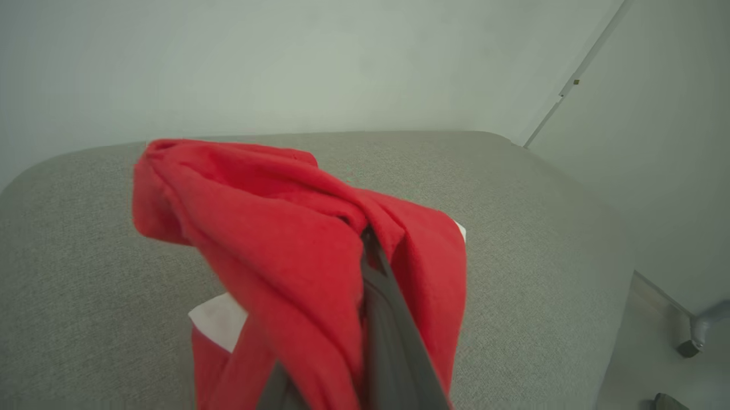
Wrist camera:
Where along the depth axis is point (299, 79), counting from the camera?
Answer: About 41 cm.
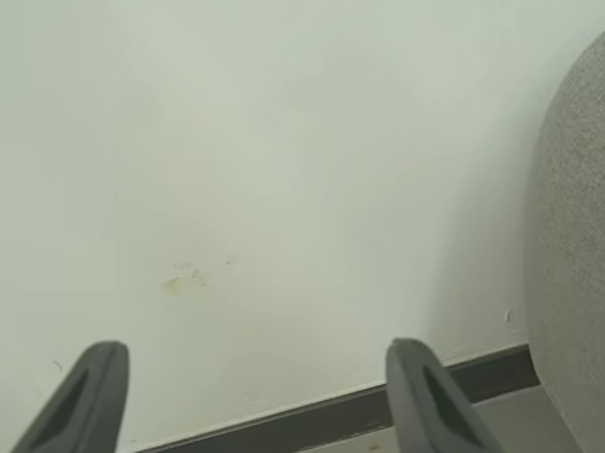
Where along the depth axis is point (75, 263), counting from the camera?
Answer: About 48 cm.
